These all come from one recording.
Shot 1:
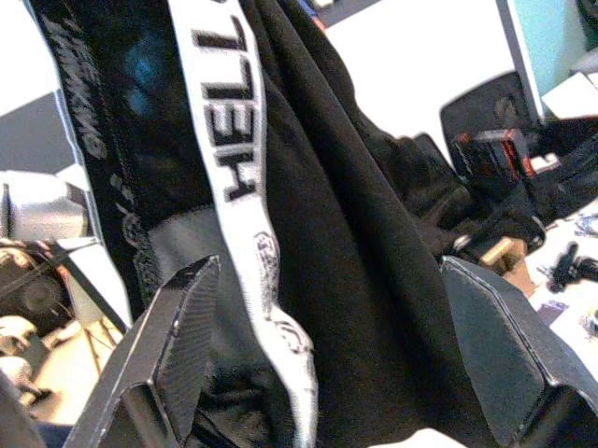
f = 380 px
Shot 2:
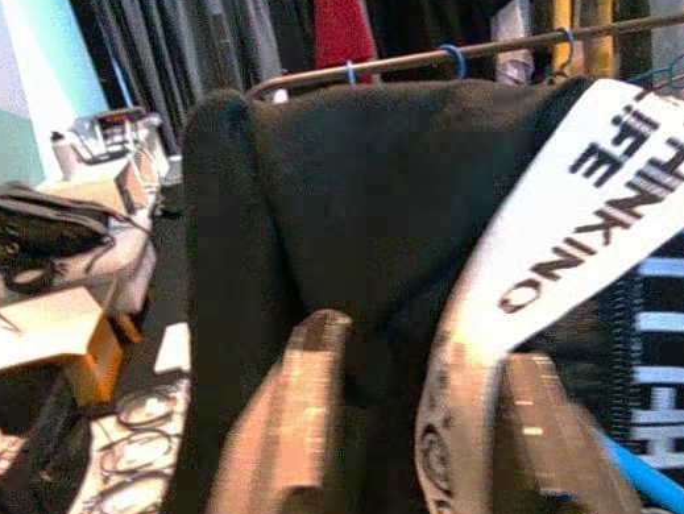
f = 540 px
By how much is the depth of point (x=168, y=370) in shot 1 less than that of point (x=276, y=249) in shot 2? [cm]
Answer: 5 cm
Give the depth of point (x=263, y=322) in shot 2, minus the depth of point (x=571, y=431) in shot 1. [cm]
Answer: 5 cm
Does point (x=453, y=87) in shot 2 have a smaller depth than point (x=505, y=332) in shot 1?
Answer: no
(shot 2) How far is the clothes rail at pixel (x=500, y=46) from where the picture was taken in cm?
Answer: 77 cm
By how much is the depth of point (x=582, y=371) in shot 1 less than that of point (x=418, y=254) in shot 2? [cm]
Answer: 3 cm
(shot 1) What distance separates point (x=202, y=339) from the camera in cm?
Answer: 9 cm
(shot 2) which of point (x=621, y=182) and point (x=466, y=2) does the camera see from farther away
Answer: point (x=466, y=2)
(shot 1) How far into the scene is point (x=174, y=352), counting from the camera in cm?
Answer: 7 cm
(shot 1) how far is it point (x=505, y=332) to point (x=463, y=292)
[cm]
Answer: 2 cm
